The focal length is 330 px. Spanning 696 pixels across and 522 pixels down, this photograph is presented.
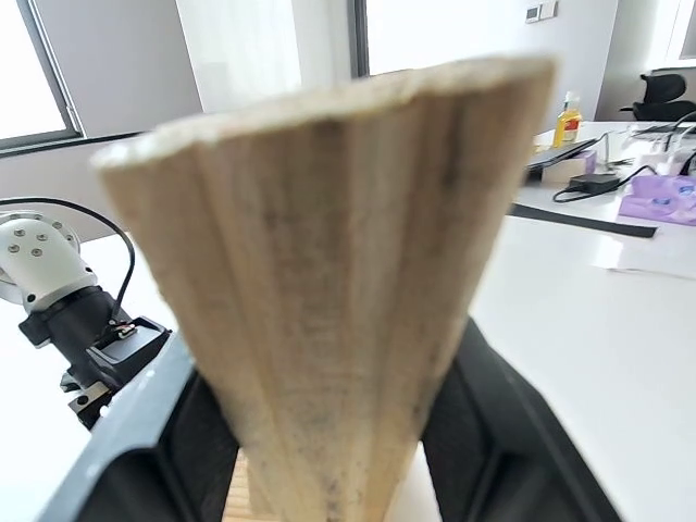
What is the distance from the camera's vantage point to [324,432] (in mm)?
68

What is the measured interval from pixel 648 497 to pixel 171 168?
333mm

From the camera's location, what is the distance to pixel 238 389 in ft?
0.209

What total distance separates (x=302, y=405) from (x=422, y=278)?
1.34 inches

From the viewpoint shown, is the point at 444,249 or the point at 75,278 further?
the point at 75,278

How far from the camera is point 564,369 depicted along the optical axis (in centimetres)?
32.3

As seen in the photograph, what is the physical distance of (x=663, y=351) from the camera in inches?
12.91

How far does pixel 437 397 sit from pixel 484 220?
0.125 ft

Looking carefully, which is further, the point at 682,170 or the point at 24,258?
the point at 682,170

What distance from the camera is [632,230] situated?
0.565 metres

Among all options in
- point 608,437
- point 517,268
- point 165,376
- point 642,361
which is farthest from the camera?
point 517,268

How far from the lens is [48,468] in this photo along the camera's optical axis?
0.288 meters

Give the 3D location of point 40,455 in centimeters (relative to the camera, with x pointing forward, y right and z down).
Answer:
(30.1, -27.5, 16.2)

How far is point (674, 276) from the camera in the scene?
1.430 ft

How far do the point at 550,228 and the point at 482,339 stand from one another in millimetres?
666

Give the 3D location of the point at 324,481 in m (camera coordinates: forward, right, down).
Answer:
(0.078, -0.003, 0.047)

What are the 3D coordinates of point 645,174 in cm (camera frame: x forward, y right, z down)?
(66.6, 62.4, -21.5)

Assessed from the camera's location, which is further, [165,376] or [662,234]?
[662,234]

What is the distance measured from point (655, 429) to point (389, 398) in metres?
0.326

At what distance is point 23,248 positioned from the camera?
0.212 meters

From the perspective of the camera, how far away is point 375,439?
0.071m

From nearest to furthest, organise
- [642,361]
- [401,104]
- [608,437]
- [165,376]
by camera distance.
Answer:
[401,104] → [165,376] → [608,437] → [642,361]
